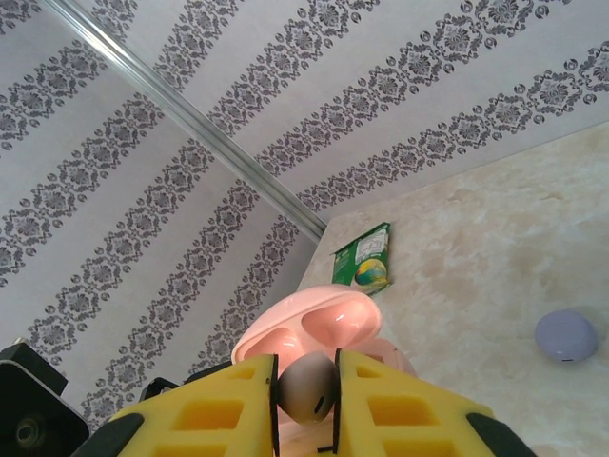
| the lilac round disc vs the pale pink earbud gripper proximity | The pale pink earbud. |
